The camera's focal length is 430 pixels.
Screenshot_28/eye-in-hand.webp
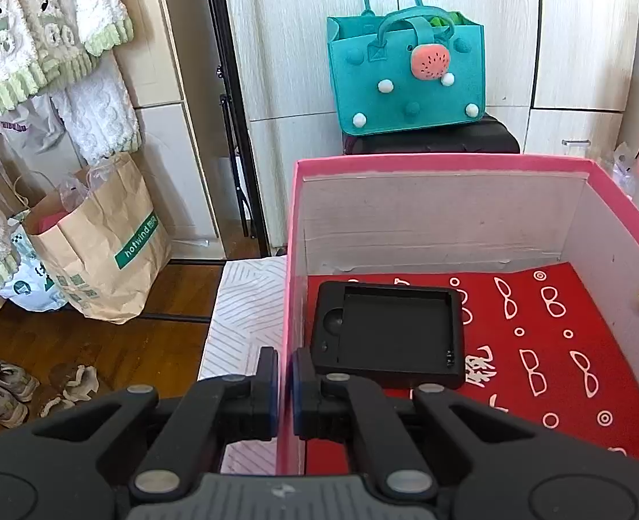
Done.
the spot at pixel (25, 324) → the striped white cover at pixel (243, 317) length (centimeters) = 125.4
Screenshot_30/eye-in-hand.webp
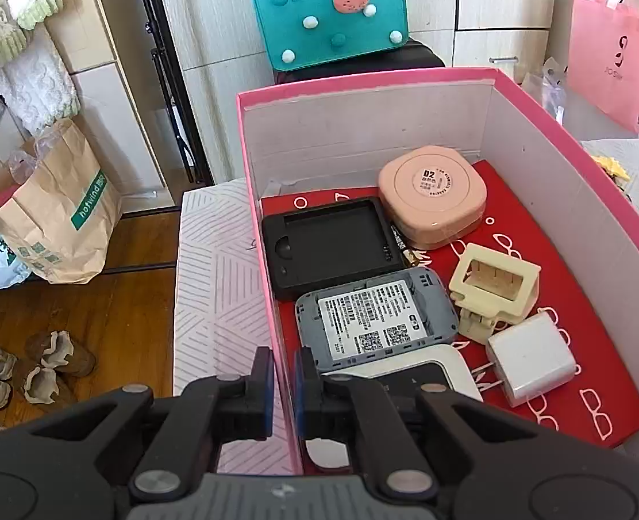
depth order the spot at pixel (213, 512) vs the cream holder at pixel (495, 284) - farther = cream holder at pixel (495, 284)
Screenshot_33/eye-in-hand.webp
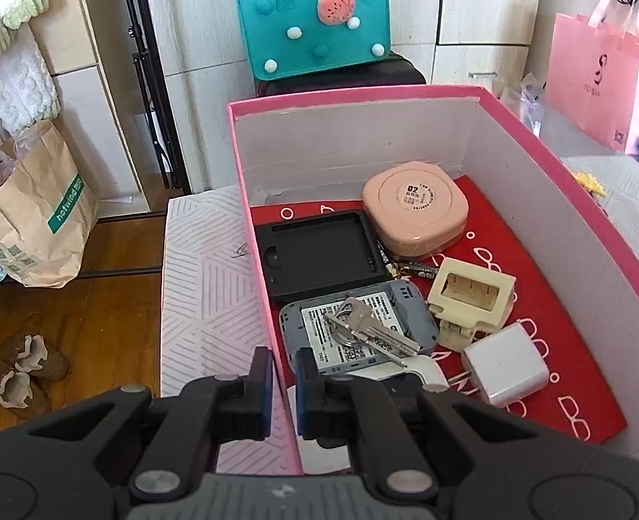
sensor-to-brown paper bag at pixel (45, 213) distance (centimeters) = 82.5
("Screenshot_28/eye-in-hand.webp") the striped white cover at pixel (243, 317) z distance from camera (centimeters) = 29.1
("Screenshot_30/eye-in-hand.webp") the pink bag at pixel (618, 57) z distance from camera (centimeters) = 72.4
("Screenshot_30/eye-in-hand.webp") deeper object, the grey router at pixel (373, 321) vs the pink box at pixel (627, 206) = grey router
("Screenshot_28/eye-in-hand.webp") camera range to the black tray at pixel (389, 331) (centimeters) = 25.3
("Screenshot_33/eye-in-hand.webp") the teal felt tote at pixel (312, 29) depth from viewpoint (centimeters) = 73.1
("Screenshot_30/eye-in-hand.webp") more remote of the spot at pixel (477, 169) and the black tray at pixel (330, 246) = spot at pixel (477, 169)
